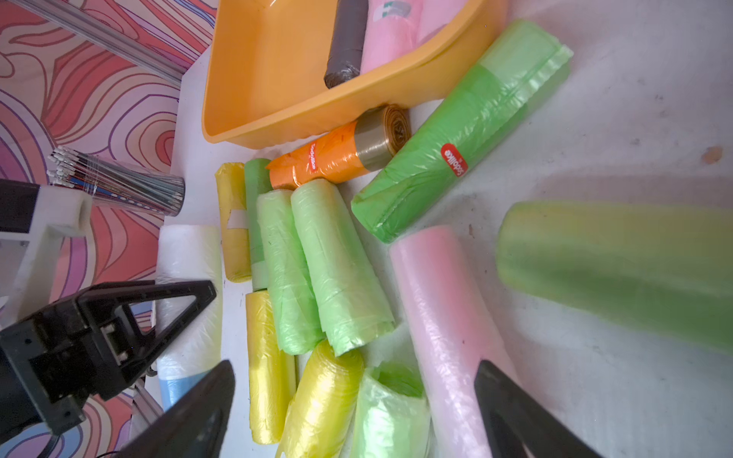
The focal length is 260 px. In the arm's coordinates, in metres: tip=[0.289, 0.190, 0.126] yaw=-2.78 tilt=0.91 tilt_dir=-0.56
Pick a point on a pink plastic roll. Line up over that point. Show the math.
Pink plastic roll: pixel (447, 318)
Where the gripper would land: (430, 344)
Gap right in the picture ≈ 0.011 m
Gap up in the picture ≈ 0.015 m
Picture right, in the arm's axes = (cos(yaw), sin(yaw)) = (cos(-2.78), sin(-2.78)) = (-0.935, -0.354)
Picture up, in the arm's axes = (-sin(yaw), cos(yaw)) = (0.354, -0.935)
Move = gap right · picture right + gap up · picture up = 0.011 · (-0.935, -0.354) + 0.015 · (0.354, -0.935) = (-0.005, -0.018) m
Goal = tip + move = (0.289, 0.190) + (-0.005, -0.018) = (0.284, 0.172) m
Distance to move = √((-0.005)² + (-0.018)²) = 0.019 m
Lined up before the move (within 0.02 m)? 0.019 < 0.02, so yes
